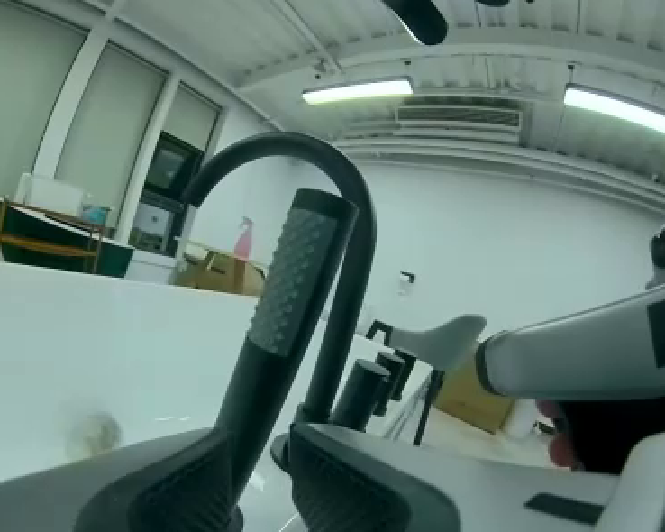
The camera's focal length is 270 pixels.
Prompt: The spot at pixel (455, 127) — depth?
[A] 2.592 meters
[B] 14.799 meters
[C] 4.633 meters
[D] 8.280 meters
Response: [A]

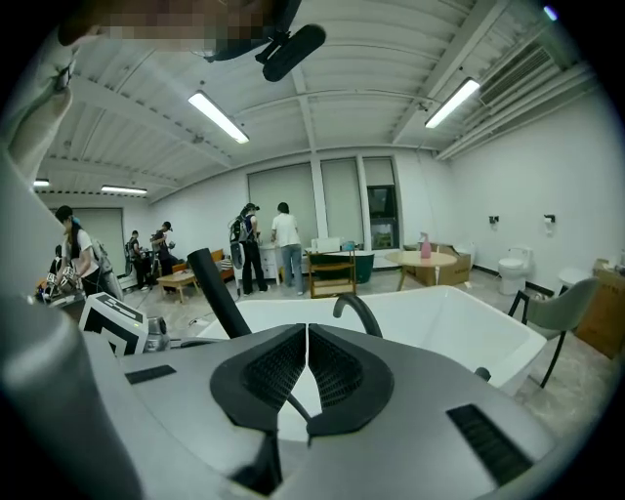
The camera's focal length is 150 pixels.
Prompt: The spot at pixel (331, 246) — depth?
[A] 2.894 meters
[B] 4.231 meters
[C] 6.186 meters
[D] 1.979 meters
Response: [D]

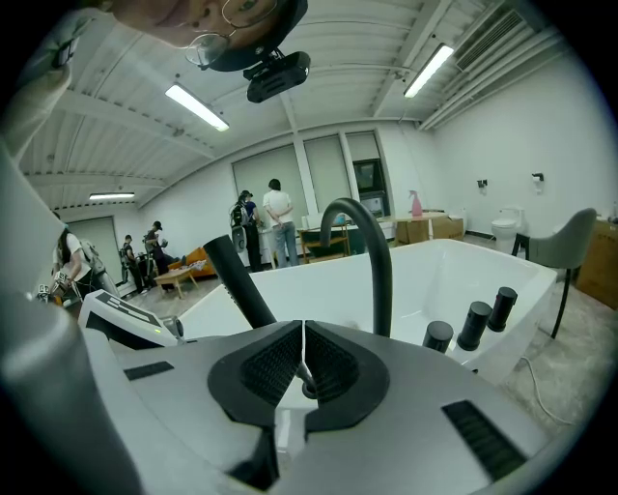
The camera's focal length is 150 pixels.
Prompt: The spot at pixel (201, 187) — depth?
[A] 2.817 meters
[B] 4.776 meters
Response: [A]

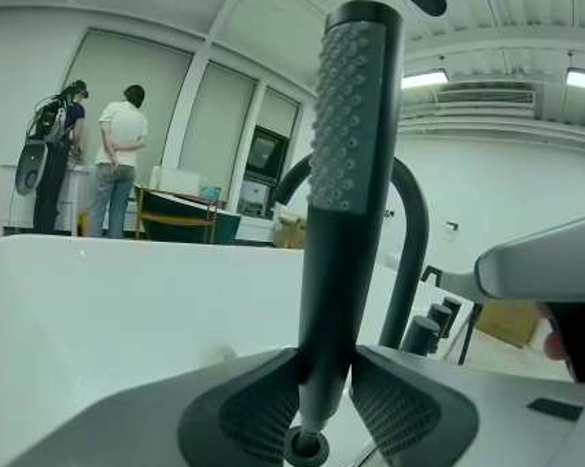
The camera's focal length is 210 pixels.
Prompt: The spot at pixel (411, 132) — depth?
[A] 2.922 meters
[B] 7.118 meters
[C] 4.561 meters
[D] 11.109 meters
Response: [A]

